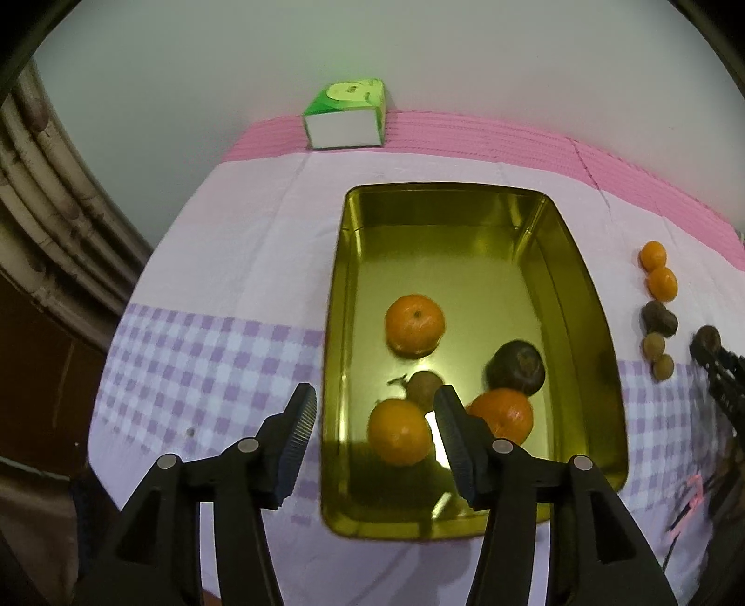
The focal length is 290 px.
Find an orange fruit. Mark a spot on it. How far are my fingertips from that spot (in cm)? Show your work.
Where the fingertips would meet: at (372, 389), depth ~ 13.1 cm
Orange fruit: at (415, 320), depth ~ 17.2 cm
Forward = object depth - fingertip depth = 17.2 - 13.1 = 4.1 cm
Right of the fingertips ~ 2.5 cm
Down from the fingertips ~ -3.1 cm
Total distance = sqrt(forward**2 + right**2 + down**2) = sqrt(4.1**2 + 2.5**2 + (-3.1)**2) = 5.7 cm
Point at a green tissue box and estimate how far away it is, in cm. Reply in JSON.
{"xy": [348, 112], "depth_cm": 27.8}
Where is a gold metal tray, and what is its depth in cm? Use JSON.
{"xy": [497, 257], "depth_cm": 22.3}
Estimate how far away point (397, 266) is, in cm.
22.5
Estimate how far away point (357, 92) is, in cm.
29.0
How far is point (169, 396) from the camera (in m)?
0.189
